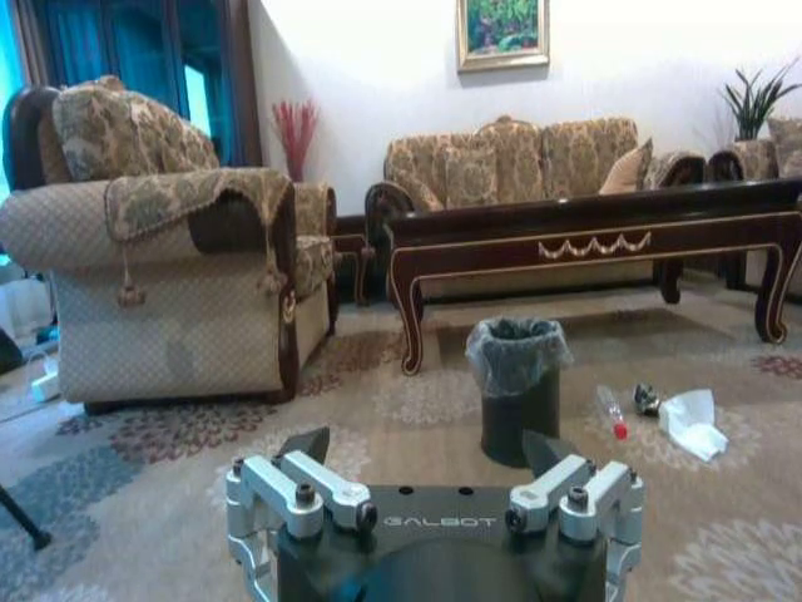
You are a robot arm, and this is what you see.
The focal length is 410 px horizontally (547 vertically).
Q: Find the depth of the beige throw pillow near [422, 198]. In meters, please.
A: 2.791 m.
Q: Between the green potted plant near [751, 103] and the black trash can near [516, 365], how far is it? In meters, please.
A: It's about 3.520 m.
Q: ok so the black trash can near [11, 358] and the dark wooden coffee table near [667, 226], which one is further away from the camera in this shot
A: The black trash can, by depth.
